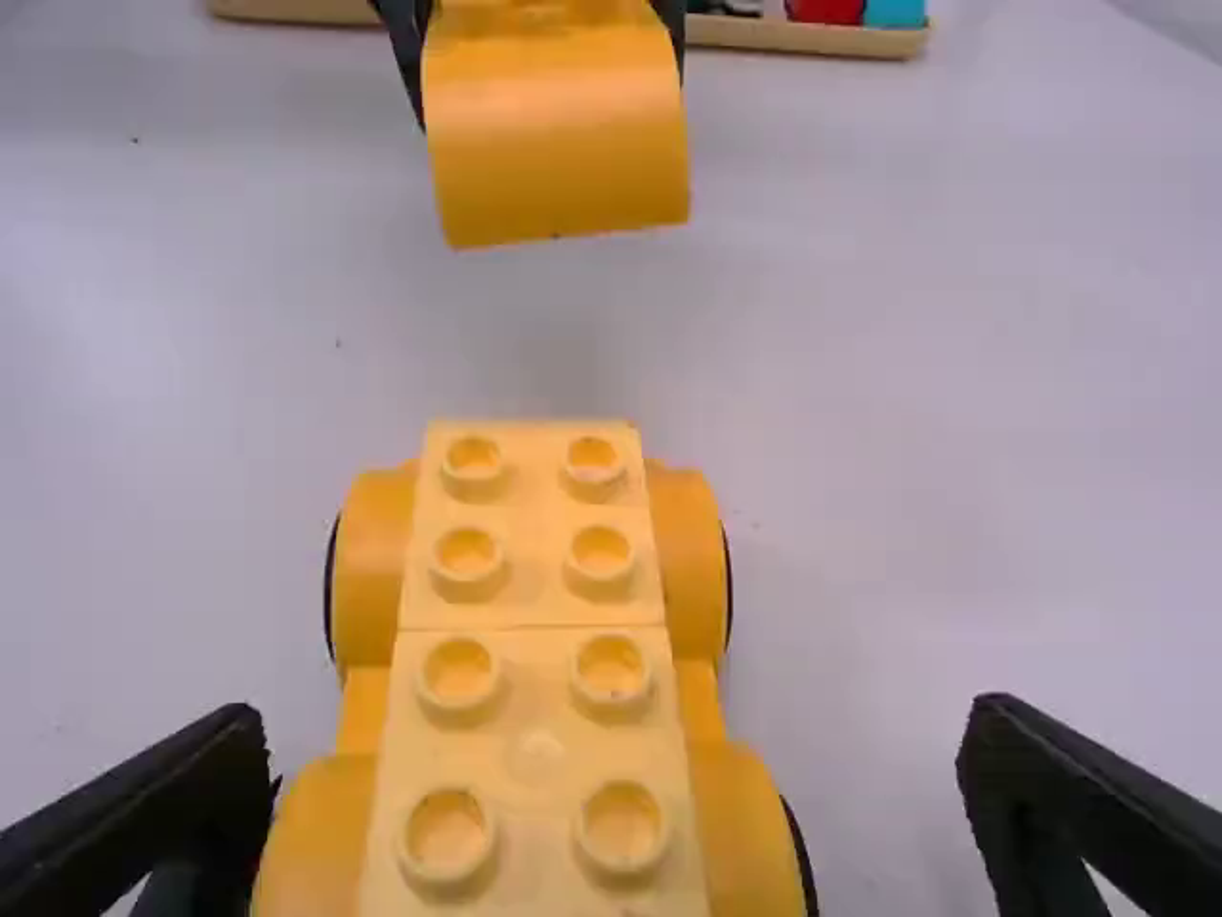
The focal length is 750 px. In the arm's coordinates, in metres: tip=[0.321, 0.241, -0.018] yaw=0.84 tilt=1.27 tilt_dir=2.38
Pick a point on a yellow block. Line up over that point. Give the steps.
Yellow block: at (554, 106)
Going straight down, the gripper lands at: (618, 742)
Gap right in the image: about -0.012 m
Gap up in the image: about 0.052 m
Image right, in the arm's axes = (cos(yaw), sin(yaw)) = (cos(0.84), sin(0.84)) = (0.667, 0.745)
Image up, in the arm's axes = (-sin(yaw), cos(yaw)) = (-0.745, 0.667)
Move = gap right * image right + gap up * image up = -0.012 * (0.667, 0.745) + 0.052 * (-0.745, 0.667) = (-0.047, 0.026) m
Target = tip + move = (0.321, 0.241) + (-0.047, 0.026) = (0.274, 0.267) m
Length of the move = sqrt((-0.047)^2 + 0.026^2) = 0.054 m
Lined up before the move (within 0.02 m)? 0.054 >= 0.02, so no
